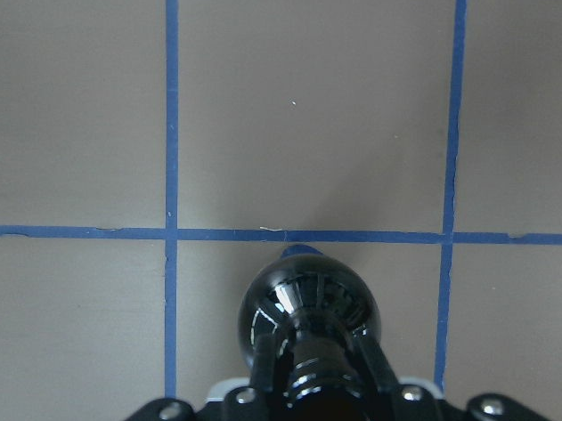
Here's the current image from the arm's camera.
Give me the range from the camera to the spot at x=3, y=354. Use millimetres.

The depth of the spot at x=3, y=354 is 362 millimetres.

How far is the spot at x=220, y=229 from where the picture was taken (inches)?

Relative to the camera, the spot at x=220, y=229 sits at a depth of 14.1 inches.

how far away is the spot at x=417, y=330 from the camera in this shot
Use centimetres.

Along the camera's viewing axis, the spot at x=417, y=330 is 36.8 centimetres out.

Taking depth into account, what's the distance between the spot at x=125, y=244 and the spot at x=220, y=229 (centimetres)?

From the spot at x=125, y=244 to the spot at x=220, y=229 it is 8.3 centimetres.

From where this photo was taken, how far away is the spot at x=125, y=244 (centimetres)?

Measured from the camera, the spot at x=125, y=244 is 35.7 centimetres away.

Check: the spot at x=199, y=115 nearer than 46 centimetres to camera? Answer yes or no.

Yes

